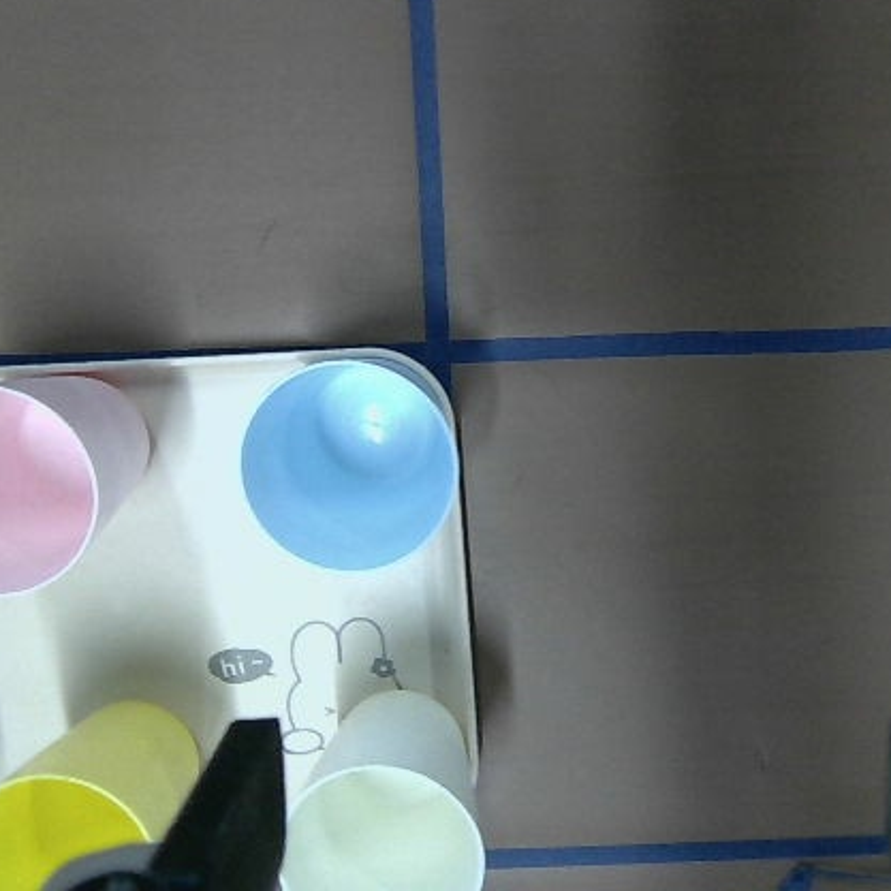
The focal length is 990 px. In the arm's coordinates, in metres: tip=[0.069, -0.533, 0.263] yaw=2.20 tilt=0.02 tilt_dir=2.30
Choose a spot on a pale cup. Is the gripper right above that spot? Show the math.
Pale cup: pixel (383, 825)
Going straight down, the gripper lands at: (538, 444)
Gap right in the picture ≈ -0.072 m
Gap up in the picture ≈ -0.165 m
Picture right, in the arm's axes = (cos(yaw), sin(yaw)) = (cos(2.20), sin(2.20)) = (-0.589, 0.808)
Picture up, in the arm's axes = (-sin(yaw), cos(yaw)) = (-0.808, -0.589)
Move = gap right × picture right + gap up × picture up = -0.072 × (-0.589, 0.808) + (-0.165) × (-0.808, -0.589) = (0.176, 0.039) m
Target = tip + move = (0.069, -0.533) + (0.176, 0.039) = (0.245, -0.494) m
Length of the move = √(0.176² + 0.039²) = 0.180 m
Lined up (within 0.02 m)? 0.180 ≥ 0.02, so no
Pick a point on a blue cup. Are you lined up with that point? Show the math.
Blue cup: pixel (351, 462)
Going straight down, the gripper lands at: (538, 444)
Gap right in the picture ≈ -0.081 m
Gap up in the picture ≈ -0.006 m
Picture right, in the arm's axes = (cos(yaw), sin(yaw)) = (cos(2.20), sin(2.20)) = (-0.589, 0.808)
Picture up, in the arm's axes = (-sin(yaw), cos(yaw)) = (-0.808, -0.589)
Move = gap right × picture right + gap up × picture up = -0.081 × (-0.589, 0.808) + (-0.006) × (-0.808, -0.589) = (0.053, -0.062) m
Target = tip + move = (0.069, -0.533) + (0.053, -0.062) = (0.122, -0.595) m
Length of the move = √(0.053² + (-0.062)²) = 0.082 m
Lined up (within 0.02 m)? 0.082 ≥ 0.02, so no
